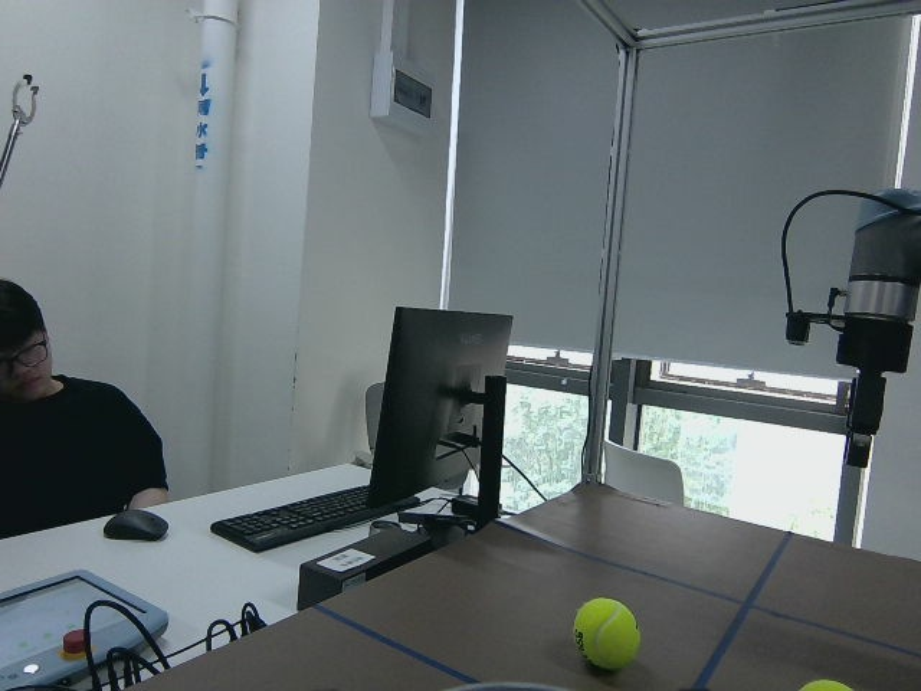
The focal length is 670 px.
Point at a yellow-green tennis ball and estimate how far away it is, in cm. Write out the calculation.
Pixel: (606, 632)
Opposite edges: (576, 643), (636, 623)
Span in the image = √((636 − 576)² + (643 − 623)²) = 63 px
Physical span ≈ 6.5 cm
Depth = focal length × physical span ÷ span in the image = 670 × 6.5 ÷ 63 = 69.1 cm
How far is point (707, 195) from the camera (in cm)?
261.6
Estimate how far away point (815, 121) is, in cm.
242.1
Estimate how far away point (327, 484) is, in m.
1.616
